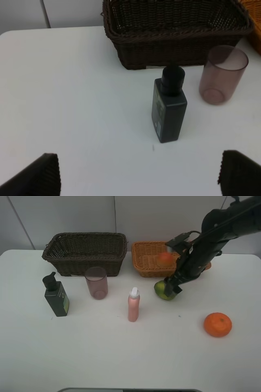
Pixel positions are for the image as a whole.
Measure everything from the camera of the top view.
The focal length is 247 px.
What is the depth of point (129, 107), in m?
0.484
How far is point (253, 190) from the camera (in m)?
0.089
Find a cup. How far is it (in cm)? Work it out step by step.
Pixel: (222, 75)
Edges: (212, 104), (232, 46)
Size in the image = √((232 − 212)² + (104 − 46)²) = 61 px
True size ≈ 11.2 cm
Depth = focal length × true size / size in the image = 247 × 11.2 / 61 = 45.4 cm
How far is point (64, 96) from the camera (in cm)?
50.5
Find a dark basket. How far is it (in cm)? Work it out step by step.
Pixel: (175, 49)
Edges: (105, 34), (246, 34)
Size in the image = 246 − 105 = 141 px
True size ≈ 26.8 cm
Depth = focal length × true size / size in the image = 247 × 26.8 / 141 = 46.9 cm
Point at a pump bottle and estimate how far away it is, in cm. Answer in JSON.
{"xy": [169, 108], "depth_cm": 35.7}
